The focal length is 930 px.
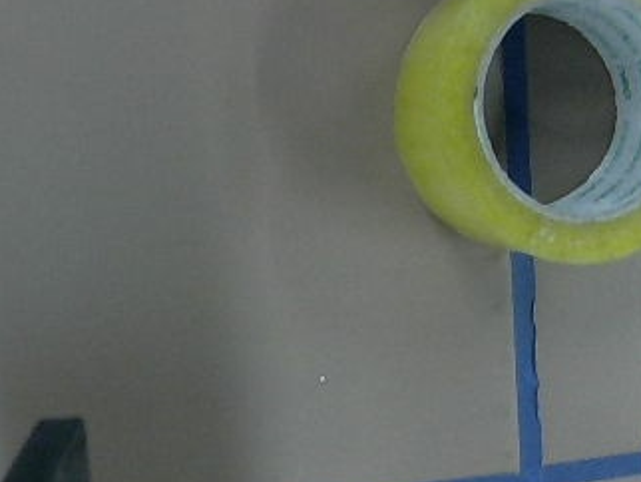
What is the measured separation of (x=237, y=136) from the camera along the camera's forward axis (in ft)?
1.149

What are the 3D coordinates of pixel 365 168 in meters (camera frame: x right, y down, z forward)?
(0.017, -0.028, 0.362)

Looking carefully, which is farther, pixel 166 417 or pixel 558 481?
pixel 558 481

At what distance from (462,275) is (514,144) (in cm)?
5.6

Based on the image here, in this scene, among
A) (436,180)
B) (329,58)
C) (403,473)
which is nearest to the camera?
(436,180)

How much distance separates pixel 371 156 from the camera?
1.186 feet

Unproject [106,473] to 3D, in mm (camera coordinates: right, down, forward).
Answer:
(-81, 88, 354)

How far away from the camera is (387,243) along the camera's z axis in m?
0.366

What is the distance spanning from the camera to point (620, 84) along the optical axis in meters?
0.370

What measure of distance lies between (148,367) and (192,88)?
0.349ft

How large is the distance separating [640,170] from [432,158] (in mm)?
84

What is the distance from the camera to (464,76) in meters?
0.313

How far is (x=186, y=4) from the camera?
341 millimetres

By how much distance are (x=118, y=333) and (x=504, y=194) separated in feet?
0.495

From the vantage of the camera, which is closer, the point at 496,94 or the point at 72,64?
the point at 72,64

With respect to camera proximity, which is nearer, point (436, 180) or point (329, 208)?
point (436, 180)

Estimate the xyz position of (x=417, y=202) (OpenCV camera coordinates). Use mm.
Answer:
(38, -15, 367)

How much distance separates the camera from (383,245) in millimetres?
366

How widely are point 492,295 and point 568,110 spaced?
8.0 centimetres

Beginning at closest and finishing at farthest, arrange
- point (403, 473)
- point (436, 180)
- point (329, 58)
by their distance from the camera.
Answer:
point (436, 180) → point (329, 58) → point (403, 473)

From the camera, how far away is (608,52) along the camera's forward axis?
1.202 ft

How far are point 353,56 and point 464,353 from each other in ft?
0.414

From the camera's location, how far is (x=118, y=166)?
0.343 m
